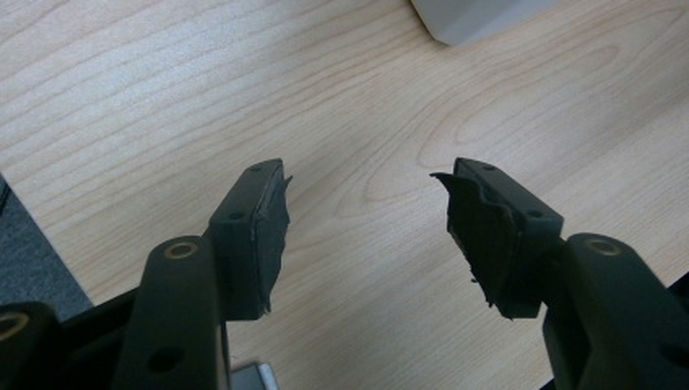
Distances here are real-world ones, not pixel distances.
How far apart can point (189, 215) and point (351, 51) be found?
100mm

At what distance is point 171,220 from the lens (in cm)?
14.4

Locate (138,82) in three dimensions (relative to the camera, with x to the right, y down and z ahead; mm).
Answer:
(-83, -46, 142)

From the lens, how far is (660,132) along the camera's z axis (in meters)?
0.187

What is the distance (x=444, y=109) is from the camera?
16.5 centimetres

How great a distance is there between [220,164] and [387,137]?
0.074 metres

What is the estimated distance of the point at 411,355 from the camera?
16.3cm

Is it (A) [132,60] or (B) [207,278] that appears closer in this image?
(B) [207,278]

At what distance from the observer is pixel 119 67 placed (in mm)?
140

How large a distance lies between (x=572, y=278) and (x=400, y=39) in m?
0.129

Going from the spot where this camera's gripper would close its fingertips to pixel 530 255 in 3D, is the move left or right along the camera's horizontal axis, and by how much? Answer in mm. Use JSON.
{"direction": "right", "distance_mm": 36}

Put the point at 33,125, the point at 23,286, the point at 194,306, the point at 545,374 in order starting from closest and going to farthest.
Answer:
the point at 194,306 → the point at 33,125 → the point at 545,374 → the point at 23,286

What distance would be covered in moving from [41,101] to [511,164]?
0.203m

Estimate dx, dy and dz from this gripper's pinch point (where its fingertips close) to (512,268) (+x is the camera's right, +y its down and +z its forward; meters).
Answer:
(0.033, 0.021, -0.029)

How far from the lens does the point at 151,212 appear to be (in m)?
0.143

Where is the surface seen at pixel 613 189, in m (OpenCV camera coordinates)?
(0.140, -0.003, 0.182)

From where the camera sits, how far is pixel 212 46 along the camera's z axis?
0.482 feet

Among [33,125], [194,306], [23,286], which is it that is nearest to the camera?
[194,306]

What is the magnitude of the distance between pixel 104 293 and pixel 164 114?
0.248 ft

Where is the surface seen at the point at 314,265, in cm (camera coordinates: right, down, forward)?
(-1.3, 3.1, 15.5)

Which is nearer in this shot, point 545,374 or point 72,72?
point 72,72

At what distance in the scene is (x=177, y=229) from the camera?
145 millimetres

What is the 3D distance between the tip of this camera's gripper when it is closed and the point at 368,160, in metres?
0.053

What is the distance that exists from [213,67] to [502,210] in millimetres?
126

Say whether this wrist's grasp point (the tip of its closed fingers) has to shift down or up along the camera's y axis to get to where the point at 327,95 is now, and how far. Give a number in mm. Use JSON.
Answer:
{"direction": "up", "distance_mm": 40}

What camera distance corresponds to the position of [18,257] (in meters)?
0.681

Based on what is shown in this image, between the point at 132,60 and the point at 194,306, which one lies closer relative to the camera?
the point at 194,306
